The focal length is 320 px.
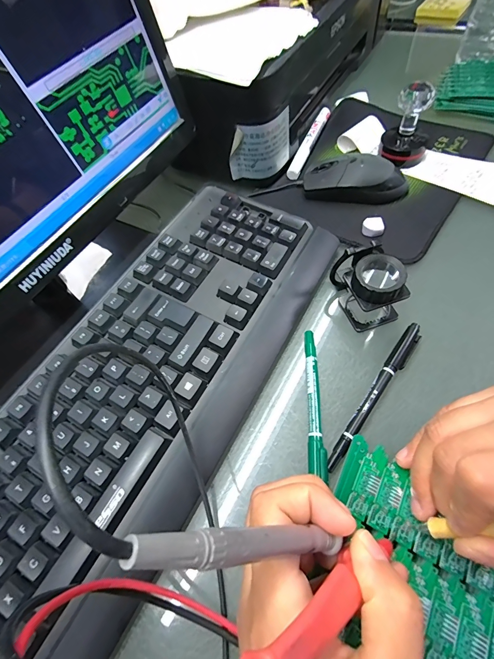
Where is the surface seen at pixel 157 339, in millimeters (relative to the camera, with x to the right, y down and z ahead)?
(-73, 8, 258)

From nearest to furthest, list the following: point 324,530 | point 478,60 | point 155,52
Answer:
1. point 324,530
2. point 155,52
3. point 478,60

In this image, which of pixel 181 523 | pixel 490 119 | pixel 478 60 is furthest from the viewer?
pixel 478 60

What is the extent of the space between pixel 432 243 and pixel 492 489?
0.859ft

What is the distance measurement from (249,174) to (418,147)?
202 millimetres

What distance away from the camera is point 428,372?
0.836 ft

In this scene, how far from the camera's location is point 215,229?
0.315 m

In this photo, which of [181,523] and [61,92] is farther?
[61,92]

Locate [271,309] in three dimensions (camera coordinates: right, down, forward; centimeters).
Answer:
(2.2, -1.8, 27.9)

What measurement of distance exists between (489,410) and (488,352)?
123 millimetres

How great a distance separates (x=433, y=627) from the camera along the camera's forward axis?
157mm

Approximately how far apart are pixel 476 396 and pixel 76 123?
0.343m

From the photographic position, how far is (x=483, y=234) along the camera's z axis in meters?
0.320

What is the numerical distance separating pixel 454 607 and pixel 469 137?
482 mm

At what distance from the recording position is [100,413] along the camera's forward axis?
232 millimetres

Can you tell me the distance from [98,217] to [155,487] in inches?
9.13

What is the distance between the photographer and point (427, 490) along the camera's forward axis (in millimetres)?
170

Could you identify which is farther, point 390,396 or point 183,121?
point 183,121

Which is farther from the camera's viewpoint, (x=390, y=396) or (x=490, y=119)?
(x=490, y=119)

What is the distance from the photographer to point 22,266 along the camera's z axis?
0.824 feet

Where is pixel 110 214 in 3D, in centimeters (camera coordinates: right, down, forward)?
(-12.7, -10.7, 29.6)

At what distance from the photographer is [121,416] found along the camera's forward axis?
23.1 cm

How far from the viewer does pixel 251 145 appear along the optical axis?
1.155 ft
